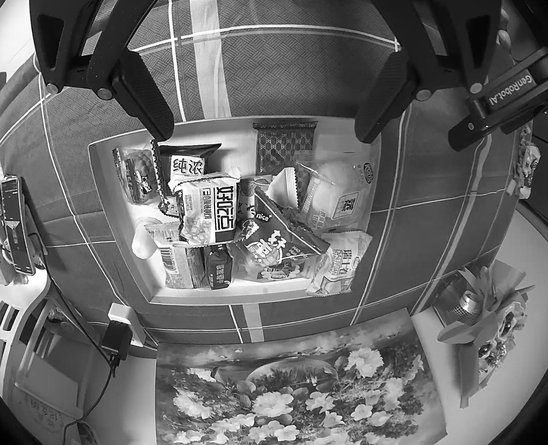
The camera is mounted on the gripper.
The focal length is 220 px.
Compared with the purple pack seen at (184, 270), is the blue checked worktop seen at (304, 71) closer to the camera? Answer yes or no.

yes

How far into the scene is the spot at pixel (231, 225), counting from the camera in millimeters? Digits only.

194

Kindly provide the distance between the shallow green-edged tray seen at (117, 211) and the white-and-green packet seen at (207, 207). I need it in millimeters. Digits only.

128

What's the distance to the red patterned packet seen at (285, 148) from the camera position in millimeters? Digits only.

195

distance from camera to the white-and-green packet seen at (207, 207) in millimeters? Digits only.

180

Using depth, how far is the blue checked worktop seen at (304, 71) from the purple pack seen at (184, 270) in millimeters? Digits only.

244

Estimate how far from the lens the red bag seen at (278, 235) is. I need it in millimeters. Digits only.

170

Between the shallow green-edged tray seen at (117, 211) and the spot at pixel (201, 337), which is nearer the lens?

shallow green-edged tray seen at (117, 211)

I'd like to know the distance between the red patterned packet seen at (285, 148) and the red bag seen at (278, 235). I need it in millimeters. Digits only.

83

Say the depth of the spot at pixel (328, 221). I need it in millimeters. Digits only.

209

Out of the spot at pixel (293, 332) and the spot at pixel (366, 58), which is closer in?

spot at pixel (366, 58)

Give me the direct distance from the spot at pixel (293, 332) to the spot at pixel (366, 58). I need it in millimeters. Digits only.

463

